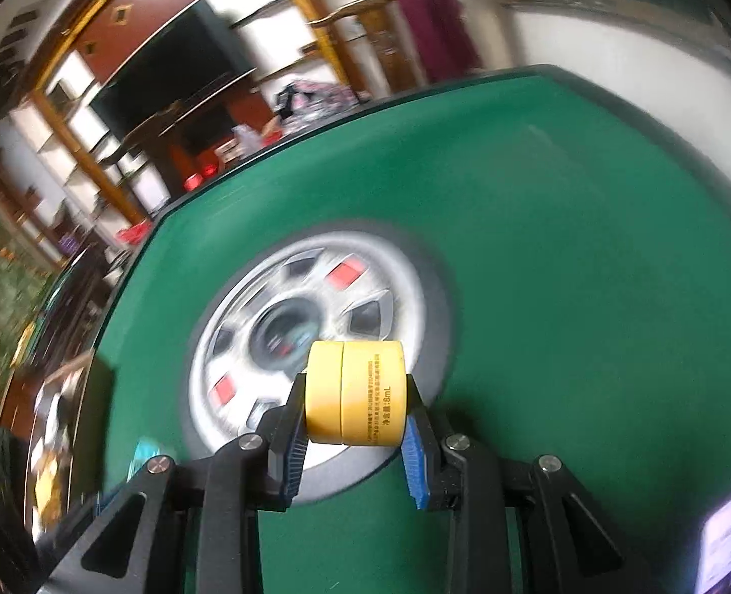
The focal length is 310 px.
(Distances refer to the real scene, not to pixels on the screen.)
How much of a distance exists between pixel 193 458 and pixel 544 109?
1.745 feet

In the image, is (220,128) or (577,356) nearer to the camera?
(577,356)

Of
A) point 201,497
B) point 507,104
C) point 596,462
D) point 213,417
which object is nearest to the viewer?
point 201,497

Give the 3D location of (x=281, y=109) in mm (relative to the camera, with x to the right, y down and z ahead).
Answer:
(-482, -1114, 1543)

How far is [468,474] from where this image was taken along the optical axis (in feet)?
0.211

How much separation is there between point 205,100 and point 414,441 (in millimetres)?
2244

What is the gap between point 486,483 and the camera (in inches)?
2.38

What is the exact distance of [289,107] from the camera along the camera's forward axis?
149.8cm

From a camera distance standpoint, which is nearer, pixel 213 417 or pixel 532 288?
pixel 532 288

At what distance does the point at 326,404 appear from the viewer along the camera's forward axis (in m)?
0.096

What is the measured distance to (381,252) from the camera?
242 mm

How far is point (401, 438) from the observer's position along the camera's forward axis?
0.095m

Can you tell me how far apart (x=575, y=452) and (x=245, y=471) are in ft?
0.475

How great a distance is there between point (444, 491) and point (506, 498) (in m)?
0.018

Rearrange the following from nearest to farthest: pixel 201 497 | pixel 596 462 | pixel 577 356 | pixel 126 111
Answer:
pixel 201 497
pixel 596 462
pixel 577 356
pixel 126 111

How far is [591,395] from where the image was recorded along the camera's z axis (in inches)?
4.89

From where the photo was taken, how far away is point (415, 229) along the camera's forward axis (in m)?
0.245

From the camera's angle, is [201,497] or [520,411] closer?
[201,497]

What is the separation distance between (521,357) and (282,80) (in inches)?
84.98

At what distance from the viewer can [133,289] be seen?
16.91 inches

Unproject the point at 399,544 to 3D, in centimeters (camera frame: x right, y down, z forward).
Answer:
(1.8, 12.1, 11.6)

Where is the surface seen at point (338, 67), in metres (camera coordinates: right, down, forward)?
(-0.150, -1.415, 1.528)

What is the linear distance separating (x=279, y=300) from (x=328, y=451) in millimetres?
136
